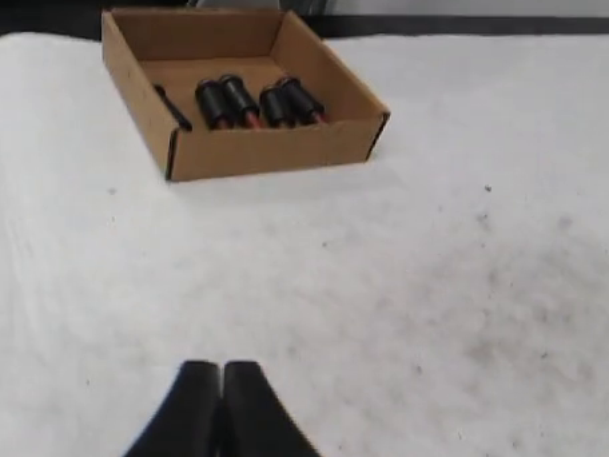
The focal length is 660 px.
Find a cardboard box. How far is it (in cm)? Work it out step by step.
Pixel: (267, 159)
Edges: (121, 95), (370, 91)
Size in the image = sqrt((370 - 121)^2 + (95 - 91)^2) = 249 px
Actual size ≈ 16.9 cm
Distance = focal length * actual size / size in the image = 660 * 16.9 / 249 = 44.8 cm
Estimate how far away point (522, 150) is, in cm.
50.8
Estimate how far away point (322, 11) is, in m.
0.918
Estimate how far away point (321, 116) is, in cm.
46.4
